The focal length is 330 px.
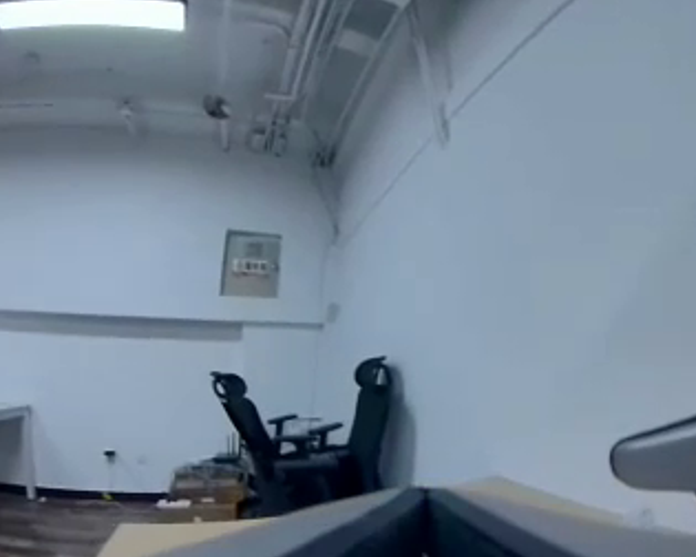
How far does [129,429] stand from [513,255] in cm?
284.6

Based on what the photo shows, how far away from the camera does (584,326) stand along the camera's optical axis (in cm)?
63.7

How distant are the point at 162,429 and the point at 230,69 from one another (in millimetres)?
2742

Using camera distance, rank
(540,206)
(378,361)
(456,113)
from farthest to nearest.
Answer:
(378,361) > (456,113) > (540,206)

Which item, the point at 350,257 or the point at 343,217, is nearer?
the point at 350,257

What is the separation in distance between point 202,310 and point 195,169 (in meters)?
1.193

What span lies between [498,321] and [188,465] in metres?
2.370

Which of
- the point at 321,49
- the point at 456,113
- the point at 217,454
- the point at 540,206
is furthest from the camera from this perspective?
the point at 217,454

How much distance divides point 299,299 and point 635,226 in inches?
97.26

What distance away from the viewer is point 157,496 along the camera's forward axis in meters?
2.174

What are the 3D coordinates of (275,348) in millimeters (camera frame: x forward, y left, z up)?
(2646, 594, -548)

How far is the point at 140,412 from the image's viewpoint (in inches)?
90.88

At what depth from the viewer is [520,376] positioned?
811mm

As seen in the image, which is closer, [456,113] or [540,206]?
[540,206]

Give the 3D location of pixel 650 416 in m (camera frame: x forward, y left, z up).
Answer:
(0.442, -0.578, -0.256)

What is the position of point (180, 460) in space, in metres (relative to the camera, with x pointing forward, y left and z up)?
(2.300, 1.366, -1.370)

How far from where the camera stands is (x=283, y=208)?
9.580 feet

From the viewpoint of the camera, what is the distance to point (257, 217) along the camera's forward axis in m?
2.835

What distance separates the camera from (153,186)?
262.9 cm

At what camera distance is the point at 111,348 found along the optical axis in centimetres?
235.8

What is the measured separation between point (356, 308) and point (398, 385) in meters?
0.745

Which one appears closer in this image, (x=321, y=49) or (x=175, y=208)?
(x=321, y=49)

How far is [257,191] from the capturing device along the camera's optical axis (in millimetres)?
2887
